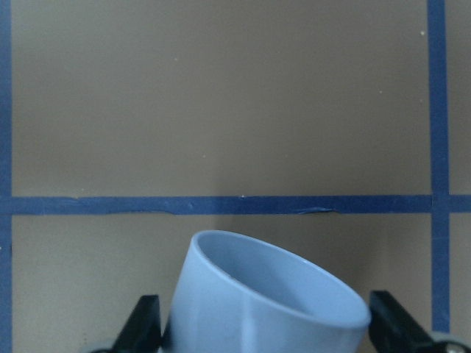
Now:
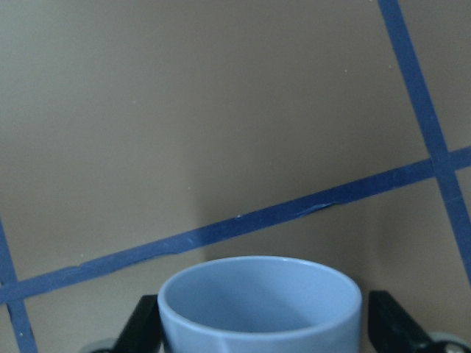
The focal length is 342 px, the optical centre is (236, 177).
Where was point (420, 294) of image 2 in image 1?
hidden
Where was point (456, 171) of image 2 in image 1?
[451, 214]
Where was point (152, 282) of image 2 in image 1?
[144, 234]
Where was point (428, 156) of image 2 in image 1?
[430, 192]
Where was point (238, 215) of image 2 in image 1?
[242, 196]
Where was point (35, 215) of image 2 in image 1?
[48, 138]
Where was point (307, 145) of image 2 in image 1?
[325, 149]
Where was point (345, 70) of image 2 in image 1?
[380, 92]
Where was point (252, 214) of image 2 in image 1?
[256, 198]
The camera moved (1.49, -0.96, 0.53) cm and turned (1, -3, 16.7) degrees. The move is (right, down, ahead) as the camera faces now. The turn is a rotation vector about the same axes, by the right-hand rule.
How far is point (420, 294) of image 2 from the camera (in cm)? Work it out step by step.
Match in image 1: hidden, so can't triangulate
Depth by eye ≈ 17.4 cm
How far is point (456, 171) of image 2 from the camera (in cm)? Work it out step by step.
Match in image 1: (451, 214)
Lens distortion: small
Corrected for the turn = (451, 214) rotated by (-1, 3, -16.7) degrees = (479, 153)
Parallax in x = 479 - 456 = 23 px
Pixels from centre = 479 - 236 = 243 px
Depth = (focal length * move right - pixels from centre * move ahead) / parallax = (342 * 1.49 - 243 * 0.53) / 23 = (509.58 - 128.79) / 23 = 380.79 / 23 = 16.6 cm
